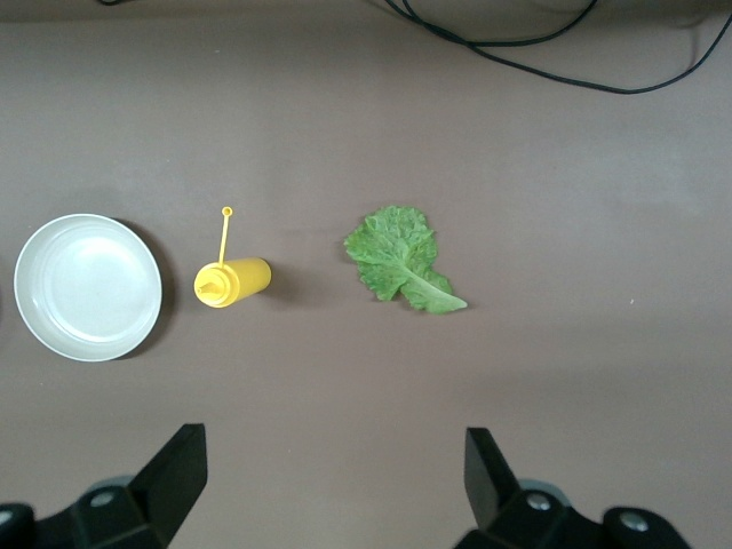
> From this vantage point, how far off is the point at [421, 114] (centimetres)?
approx. 57.6 centimetres
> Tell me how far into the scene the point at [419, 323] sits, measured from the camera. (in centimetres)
approx. 60.1 centimetres
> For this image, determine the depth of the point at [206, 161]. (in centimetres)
approx. 58.8 centimetres
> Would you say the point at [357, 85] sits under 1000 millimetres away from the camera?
yes
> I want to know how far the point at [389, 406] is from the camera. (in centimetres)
approx. 61.1 centimetres
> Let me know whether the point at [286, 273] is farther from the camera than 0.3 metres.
yes
